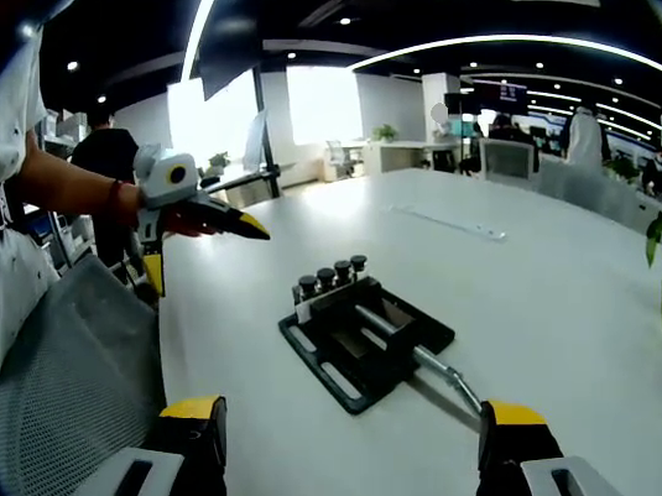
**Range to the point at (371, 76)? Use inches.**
181.3

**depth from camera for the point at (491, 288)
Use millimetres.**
309

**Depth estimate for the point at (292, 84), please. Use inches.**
162.2

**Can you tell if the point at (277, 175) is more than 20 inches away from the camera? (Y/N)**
Y

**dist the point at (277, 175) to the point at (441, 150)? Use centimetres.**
316.2

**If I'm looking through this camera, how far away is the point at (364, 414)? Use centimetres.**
18.2

